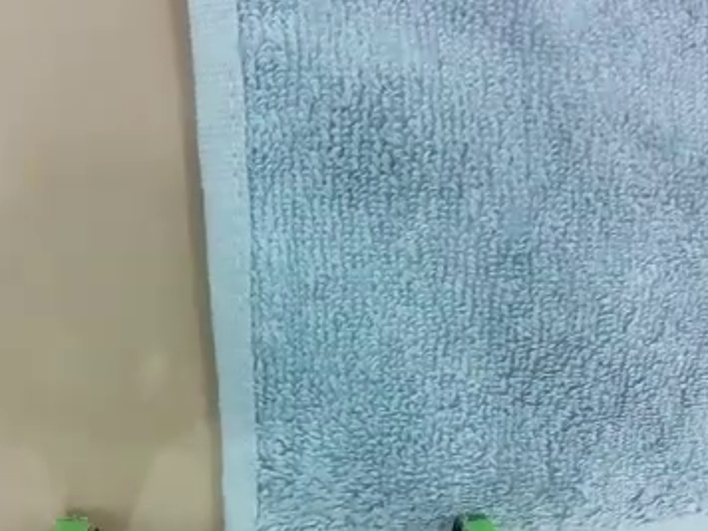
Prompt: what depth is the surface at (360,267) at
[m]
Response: The surface at (360,267) sits about 0.128 metres away.

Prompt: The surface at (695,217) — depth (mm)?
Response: Maybe 134 millimetres.

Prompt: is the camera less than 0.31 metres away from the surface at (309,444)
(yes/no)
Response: yes

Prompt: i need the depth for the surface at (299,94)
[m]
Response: It's roughly 0.118 metres from the lens.

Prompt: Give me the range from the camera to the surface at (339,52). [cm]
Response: Depth: 11.8 centimetres.

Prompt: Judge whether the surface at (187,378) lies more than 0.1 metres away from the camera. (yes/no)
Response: yes

